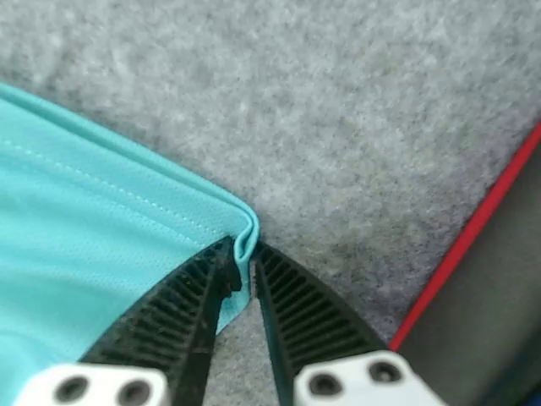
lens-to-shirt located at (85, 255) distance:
11 centimetres
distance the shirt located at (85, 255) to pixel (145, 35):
6 centimetres
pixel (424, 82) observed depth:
10 centimetres
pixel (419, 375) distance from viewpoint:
10 centimetres
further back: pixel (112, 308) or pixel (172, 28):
pixel (112, 308)
